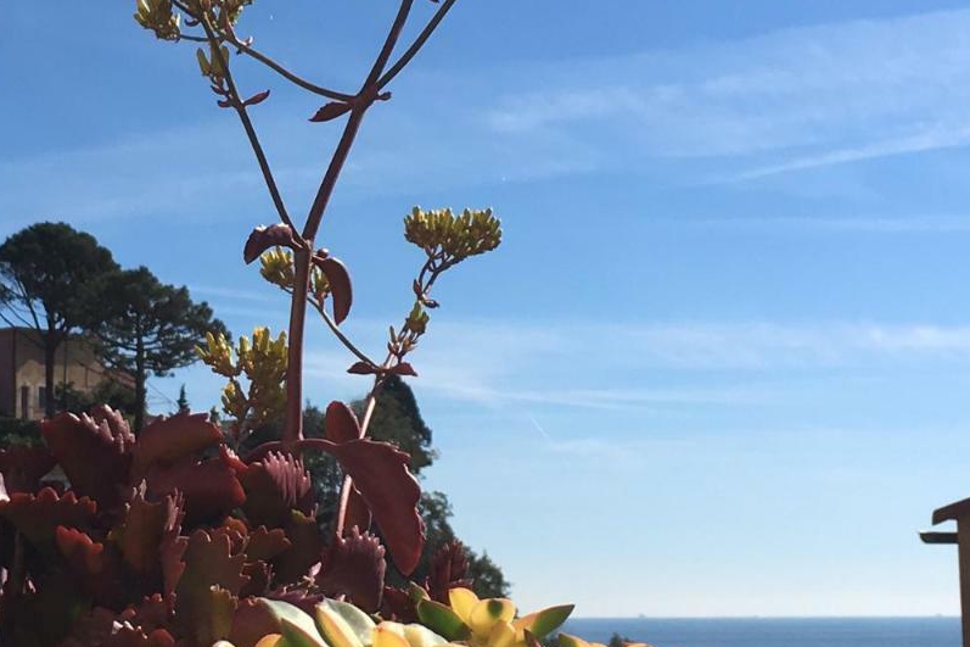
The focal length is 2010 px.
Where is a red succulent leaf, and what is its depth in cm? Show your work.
Location: (385, 494)
Edge pixels: (353, 441), (419, 559)
Span in pixels = √((419 - 353)² + (559 - 441)²) = 135 px
Actual span ≈ 9.4 cm
Distance from the camera = focal length × actual span / span in pixels = 2010 × 9.4 / 135 = 140.0 cm
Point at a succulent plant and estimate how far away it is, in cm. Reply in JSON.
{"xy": [116, 550], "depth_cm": 139.2}
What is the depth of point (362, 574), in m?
1.397
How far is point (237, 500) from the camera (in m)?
1.399
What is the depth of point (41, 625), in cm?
139.1
